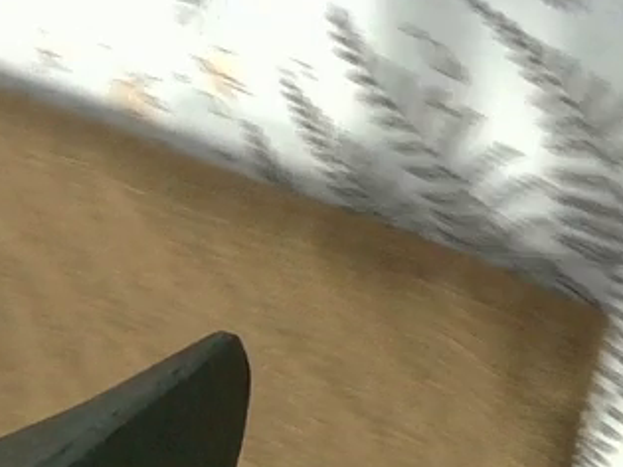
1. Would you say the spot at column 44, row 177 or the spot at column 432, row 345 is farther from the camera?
the spot at column 44, row 177
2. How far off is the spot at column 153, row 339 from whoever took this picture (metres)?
about 0.241 m
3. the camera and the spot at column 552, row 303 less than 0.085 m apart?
no
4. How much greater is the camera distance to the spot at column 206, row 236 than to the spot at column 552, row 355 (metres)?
about 0.044 m
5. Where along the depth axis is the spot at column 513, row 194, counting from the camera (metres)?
about 0.155 m
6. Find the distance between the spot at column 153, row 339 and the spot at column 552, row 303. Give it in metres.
about 0.121 m
